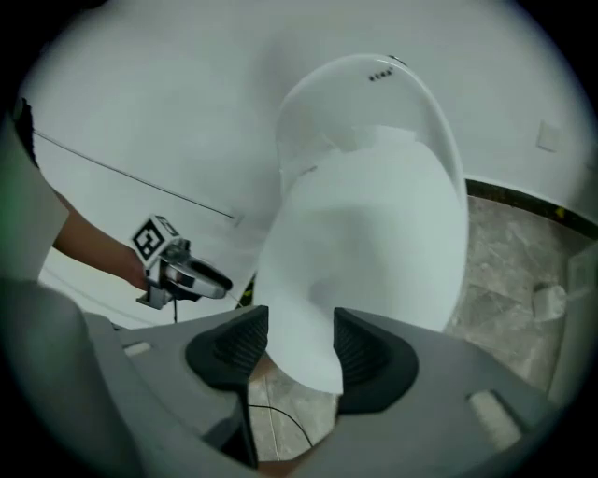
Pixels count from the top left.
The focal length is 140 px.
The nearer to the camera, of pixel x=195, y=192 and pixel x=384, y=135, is pixel x=384, y=135.
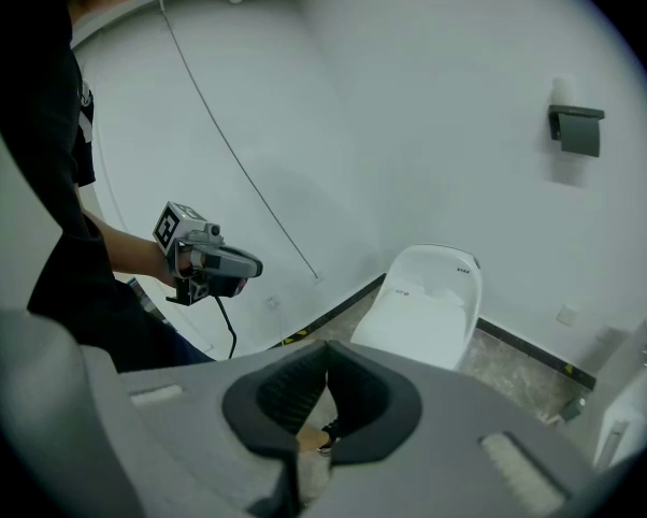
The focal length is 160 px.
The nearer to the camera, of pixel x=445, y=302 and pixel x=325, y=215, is pixel x=445, y=302.
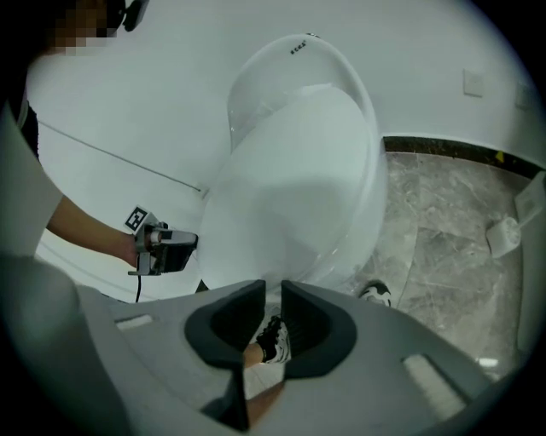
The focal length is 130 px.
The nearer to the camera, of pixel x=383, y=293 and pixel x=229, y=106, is pixel x=383, y=293.
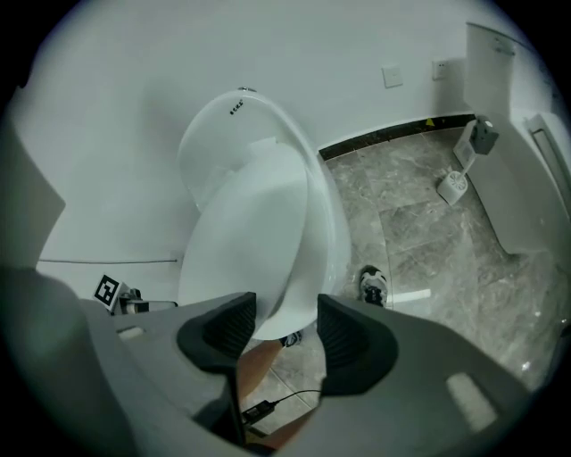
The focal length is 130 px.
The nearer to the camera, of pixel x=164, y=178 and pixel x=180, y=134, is pixel x=180, y=134.
